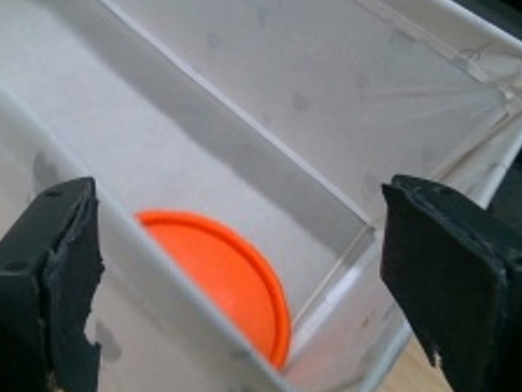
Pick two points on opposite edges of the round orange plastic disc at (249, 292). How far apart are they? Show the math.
Physical size ≈ 11.8 cm
Edge pixels: (174, 211), (290, 336)
Size in pixels = √((290 - 174)² + (336 - 211)²) = 171 px
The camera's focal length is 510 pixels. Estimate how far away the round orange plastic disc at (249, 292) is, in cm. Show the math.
Distance from the camera = focal length × physical size / size in pixels = 510 × 11.8 / 171 = 35.2 cm
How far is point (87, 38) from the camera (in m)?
0.497
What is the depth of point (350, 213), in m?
0.439
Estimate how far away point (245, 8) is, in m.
0.428
